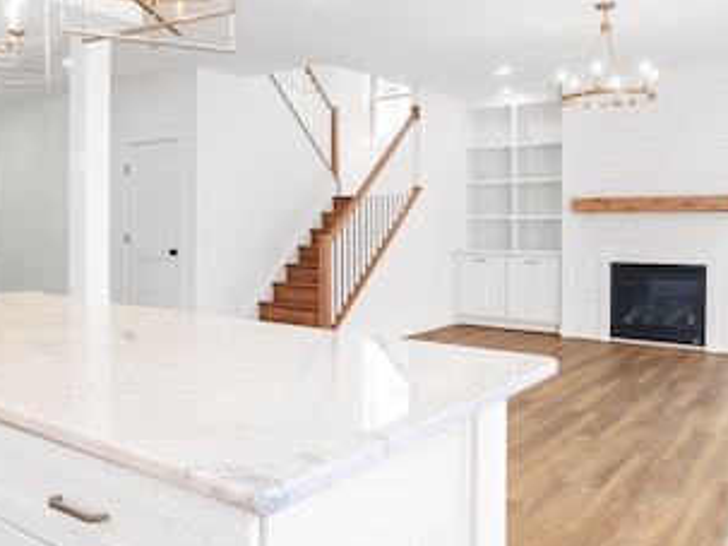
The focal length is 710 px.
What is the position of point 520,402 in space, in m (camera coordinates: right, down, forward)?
(1.04, 0.88, 5.24)

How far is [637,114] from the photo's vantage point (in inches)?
305

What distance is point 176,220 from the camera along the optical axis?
6.44 m

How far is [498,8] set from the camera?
501 centimetres

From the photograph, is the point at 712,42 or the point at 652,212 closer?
the point at 712,42

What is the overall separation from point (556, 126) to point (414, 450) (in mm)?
7797

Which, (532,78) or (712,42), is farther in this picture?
(532,78)

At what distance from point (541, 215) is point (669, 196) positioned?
1.36 metres

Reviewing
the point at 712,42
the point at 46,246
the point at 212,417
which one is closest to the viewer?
the point at 212,417

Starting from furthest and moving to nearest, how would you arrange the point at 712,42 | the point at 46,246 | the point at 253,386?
the point at 46,246 > the point at 712,42 > the point at 253,386

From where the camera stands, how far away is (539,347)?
7.57 metres

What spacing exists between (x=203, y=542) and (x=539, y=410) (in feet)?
13.9

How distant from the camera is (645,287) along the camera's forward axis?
7.86 metres

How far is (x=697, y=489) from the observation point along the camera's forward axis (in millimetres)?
3749

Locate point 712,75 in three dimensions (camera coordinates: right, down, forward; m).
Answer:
(3.31, -1.94, 7.36)

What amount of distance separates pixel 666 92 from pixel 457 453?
273 inches

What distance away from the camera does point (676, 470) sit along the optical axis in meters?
4.01

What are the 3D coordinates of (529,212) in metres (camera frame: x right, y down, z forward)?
(1.92, -0.75, 8.87)

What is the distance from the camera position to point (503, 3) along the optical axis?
16.1 ft

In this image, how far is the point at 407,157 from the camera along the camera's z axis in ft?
26.7

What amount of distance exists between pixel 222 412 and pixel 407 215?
6.65 meters

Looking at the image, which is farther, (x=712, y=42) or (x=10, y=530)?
(x=712, y=42)

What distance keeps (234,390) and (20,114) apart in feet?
24.9
